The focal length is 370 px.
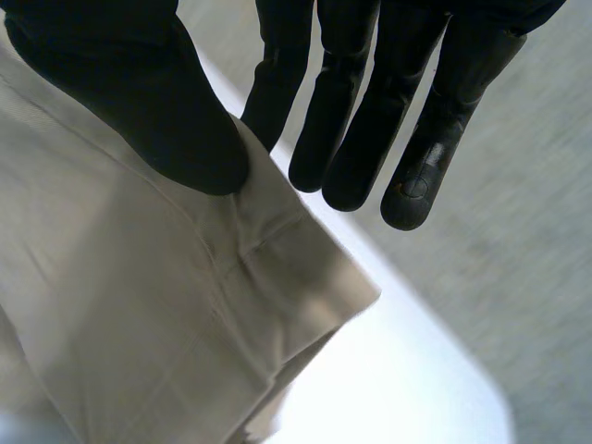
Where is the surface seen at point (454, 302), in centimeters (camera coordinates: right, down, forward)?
(31.9, 16.4, 71.5)

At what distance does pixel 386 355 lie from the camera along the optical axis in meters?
0.506

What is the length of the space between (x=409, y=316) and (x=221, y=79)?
663 mm

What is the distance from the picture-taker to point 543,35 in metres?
0.587

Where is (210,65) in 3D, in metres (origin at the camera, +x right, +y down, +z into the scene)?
(-0.198, -0.370, 0.874)

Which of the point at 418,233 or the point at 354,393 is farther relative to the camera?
the point at 418,233

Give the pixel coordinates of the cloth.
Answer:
[140, 306]

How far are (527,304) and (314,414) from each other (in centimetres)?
51.4

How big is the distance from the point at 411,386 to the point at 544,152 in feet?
1.467

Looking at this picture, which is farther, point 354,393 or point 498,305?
point 498,305

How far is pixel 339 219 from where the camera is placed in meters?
0.748

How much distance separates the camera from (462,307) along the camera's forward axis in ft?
2.330

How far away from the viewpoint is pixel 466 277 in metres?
0.697

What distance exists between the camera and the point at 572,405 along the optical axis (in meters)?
0.651

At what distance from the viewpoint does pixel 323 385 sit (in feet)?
1.249

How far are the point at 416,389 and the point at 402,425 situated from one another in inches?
3.40

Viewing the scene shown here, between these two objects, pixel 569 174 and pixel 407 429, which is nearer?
pixel 407 429

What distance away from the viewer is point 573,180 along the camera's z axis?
0.599 meters
